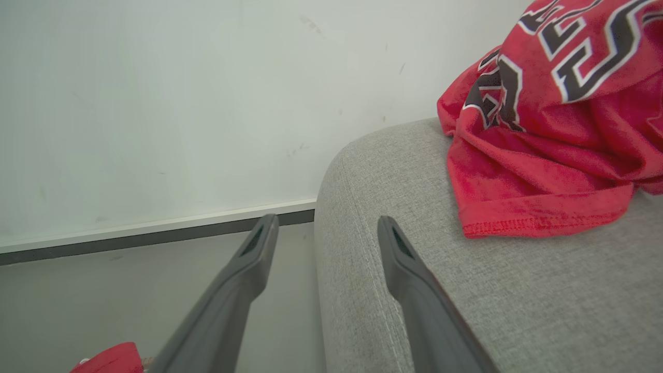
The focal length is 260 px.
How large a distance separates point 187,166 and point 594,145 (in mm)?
601

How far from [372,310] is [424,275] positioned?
0.08 m

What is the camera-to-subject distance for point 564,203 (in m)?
0.12

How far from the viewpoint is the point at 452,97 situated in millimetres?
236

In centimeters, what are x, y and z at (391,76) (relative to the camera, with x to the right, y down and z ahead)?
(11.8, -24.9, 47.6)

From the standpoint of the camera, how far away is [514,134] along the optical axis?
0.559 ft

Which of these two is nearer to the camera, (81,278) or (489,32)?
(489,32)

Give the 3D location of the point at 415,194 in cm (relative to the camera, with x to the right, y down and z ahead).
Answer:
(6.3, -1.0, 18.5)

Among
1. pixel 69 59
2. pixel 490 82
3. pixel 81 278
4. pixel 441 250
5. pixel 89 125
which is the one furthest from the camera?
pixel 81 278

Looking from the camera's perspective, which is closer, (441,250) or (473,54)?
(441,250)

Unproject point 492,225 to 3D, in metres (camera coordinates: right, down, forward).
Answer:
(0.086, 0.009, 0.133)

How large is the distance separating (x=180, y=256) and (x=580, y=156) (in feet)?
2.32

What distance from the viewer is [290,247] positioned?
0.61 metres

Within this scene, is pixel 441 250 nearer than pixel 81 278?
Yes

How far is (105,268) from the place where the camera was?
58.7 cm

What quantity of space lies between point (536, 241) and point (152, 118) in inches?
22.96

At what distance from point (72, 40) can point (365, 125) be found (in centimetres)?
51.8

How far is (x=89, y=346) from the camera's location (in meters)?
0.45

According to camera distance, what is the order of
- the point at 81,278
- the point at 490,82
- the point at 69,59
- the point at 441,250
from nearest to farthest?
the point at 441,250
the point at 490,82
the point at 69,59
the point at 81,278

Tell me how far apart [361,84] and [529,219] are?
42.6cm

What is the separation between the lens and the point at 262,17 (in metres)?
0.40

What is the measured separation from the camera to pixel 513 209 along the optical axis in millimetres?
132

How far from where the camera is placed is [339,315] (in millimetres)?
177
